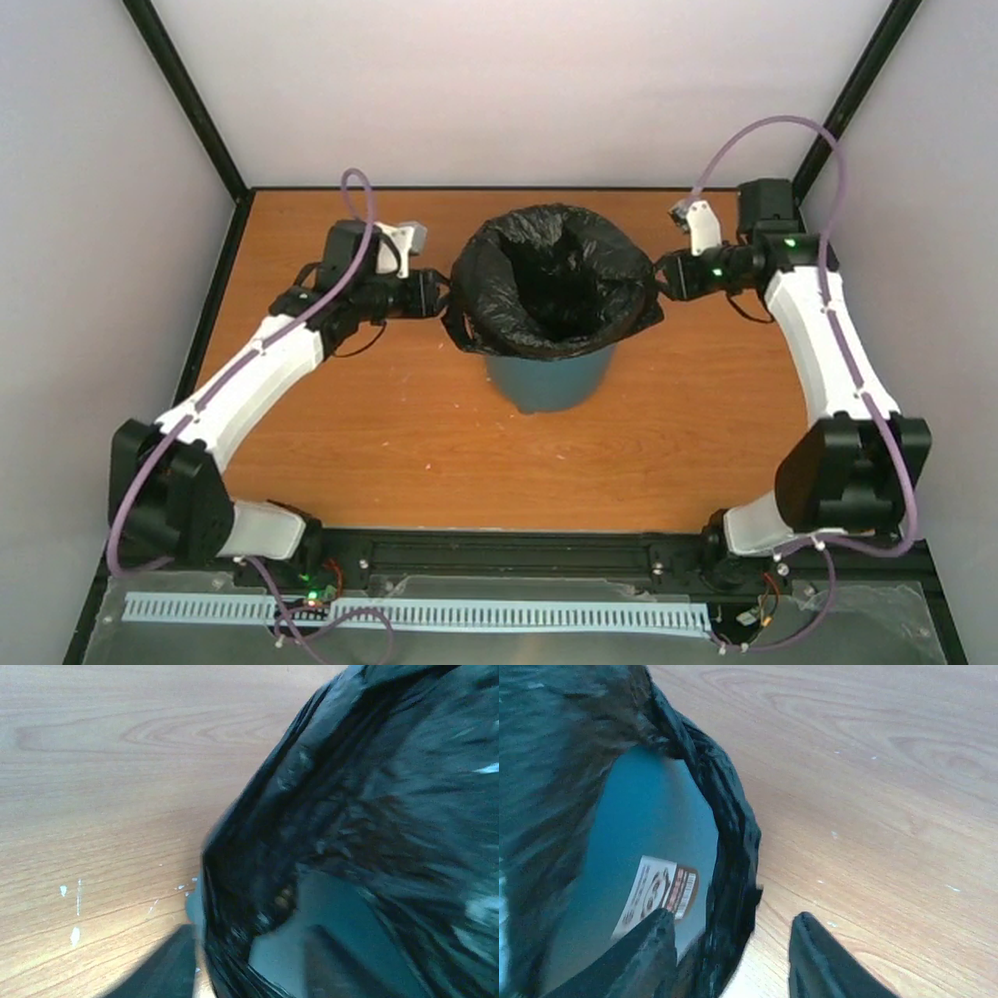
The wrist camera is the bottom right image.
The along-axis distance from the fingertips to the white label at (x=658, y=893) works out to 4 cm.
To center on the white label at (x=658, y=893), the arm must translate left.
